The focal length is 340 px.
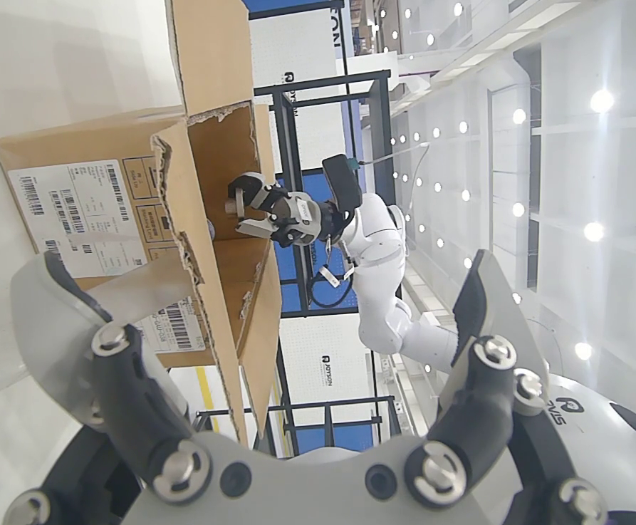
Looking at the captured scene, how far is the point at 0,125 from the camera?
24.9cm

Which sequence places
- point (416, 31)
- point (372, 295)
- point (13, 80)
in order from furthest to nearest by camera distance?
point (416, 31), point (372, 295), point (13, 80)

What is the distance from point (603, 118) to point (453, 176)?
254.9 centimetres

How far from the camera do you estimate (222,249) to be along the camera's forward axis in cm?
57.1

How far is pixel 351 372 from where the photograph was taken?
3788 mm

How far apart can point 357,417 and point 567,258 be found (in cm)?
345.7

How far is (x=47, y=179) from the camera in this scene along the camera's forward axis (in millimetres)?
253

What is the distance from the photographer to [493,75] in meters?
4.997

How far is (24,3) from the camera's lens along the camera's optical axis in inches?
10.54

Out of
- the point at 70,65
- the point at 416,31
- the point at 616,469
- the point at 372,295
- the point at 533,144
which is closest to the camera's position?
the point at 70,65

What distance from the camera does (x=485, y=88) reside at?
16.990ft

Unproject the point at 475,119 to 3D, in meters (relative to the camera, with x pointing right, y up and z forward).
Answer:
(2.619, 2.373, 5.502)

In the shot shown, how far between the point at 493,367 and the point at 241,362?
0.306 m

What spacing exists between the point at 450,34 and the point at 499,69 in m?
1.074

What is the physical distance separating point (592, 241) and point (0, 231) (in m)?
5.397

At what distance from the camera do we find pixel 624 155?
3685 mm

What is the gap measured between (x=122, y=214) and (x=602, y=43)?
216.06 inches

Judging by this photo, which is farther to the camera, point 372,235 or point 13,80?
point 372,235

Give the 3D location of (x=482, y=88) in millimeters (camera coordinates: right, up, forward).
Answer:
(2631, 2766, 5229)

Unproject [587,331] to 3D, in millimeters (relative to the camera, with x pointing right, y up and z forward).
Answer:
(3481, -896, 4393)

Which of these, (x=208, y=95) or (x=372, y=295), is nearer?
(x=208, y=95)

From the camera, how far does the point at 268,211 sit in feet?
1.589

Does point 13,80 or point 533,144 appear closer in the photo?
point 13,80
